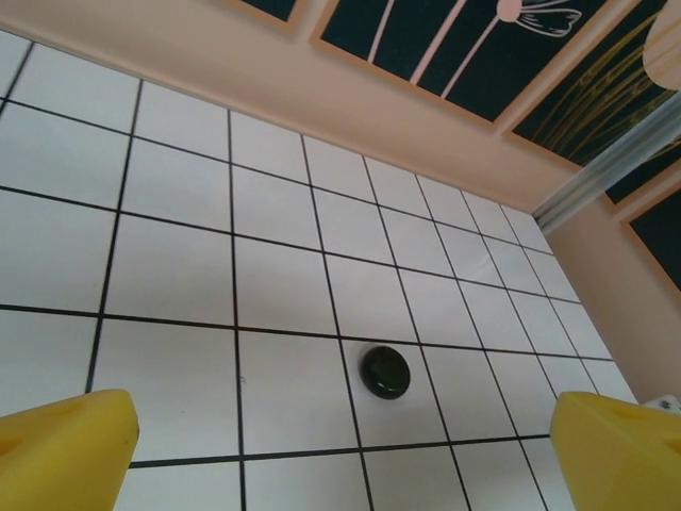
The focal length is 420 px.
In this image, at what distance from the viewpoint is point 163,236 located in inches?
14.28

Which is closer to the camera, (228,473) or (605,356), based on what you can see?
(228,473)

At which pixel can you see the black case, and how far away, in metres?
(383,371), 0.374 metres

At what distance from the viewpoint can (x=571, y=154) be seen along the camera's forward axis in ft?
2.427

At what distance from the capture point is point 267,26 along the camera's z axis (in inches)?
18.83

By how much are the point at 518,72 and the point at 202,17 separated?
422 mm

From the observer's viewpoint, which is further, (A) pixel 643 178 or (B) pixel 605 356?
(A) pixel 643 178

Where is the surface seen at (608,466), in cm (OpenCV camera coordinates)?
(4.9, 3.8, 7.5)

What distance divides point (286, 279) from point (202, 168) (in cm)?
14.8

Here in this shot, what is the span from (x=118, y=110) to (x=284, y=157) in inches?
7.27

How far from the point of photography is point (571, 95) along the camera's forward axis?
2.084 feet

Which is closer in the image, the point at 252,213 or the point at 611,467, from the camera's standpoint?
the point at 611,467

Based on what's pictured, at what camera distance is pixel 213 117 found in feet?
1.617

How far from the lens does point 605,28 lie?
55.5 cm

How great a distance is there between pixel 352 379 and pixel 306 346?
0.166 ft

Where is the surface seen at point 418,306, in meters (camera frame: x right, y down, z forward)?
(0.092, 0.055, 0.481)

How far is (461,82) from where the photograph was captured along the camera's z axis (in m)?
0.584

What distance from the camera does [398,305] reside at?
0.464 meters
